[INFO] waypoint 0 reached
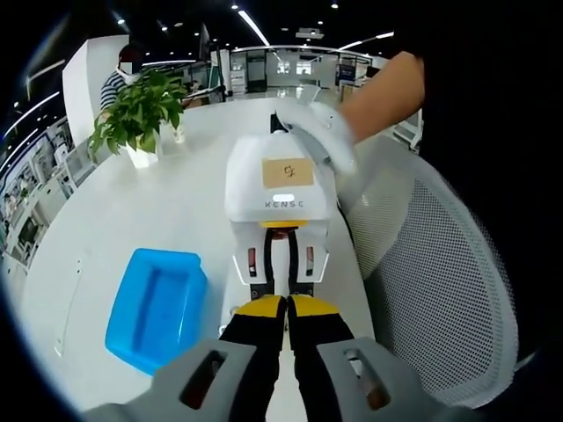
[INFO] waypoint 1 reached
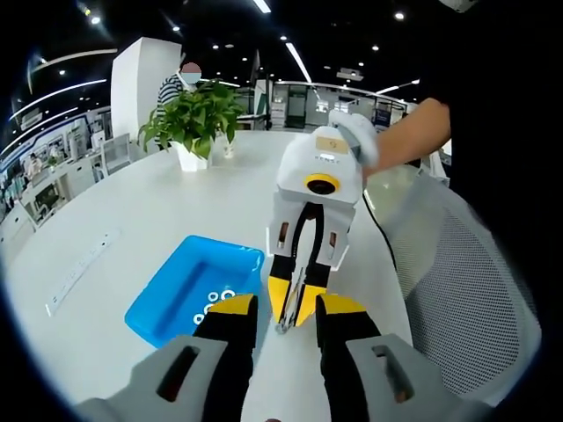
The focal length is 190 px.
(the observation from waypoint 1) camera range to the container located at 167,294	19.1 centimetres
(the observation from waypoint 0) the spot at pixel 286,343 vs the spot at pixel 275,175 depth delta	9.1 centimetres
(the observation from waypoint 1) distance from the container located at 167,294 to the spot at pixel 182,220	21.0 centimetres
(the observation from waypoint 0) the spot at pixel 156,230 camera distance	30.6 centimetres
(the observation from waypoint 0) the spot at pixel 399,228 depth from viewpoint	23.8 centimetres
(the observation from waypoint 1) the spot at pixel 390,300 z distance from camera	22.0 centimetres
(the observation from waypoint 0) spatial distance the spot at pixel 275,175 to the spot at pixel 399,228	23.4 centimetres
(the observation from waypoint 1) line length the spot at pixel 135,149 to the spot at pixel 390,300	305.0 centimetres
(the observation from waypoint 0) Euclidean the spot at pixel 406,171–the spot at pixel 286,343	29.4 centimetres
